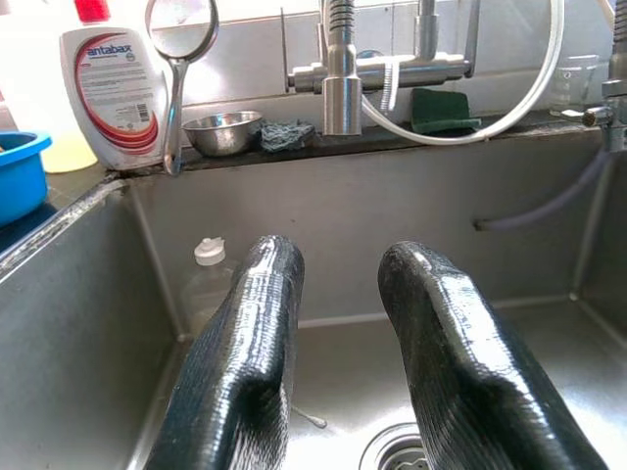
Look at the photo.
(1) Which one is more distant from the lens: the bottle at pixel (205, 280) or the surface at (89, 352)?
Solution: the bottle at pixel (205, 280)
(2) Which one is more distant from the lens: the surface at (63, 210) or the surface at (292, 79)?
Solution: the surface at (292, 79)
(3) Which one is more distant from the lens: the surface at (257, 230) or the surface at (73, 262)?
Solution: the surface at (257, 230)
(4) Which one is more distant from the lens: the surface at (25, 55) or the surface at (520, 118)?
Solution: the surface at (520, 118)
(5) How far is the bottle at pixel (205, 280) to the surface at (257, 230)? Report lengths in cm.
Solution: 8.6 cm
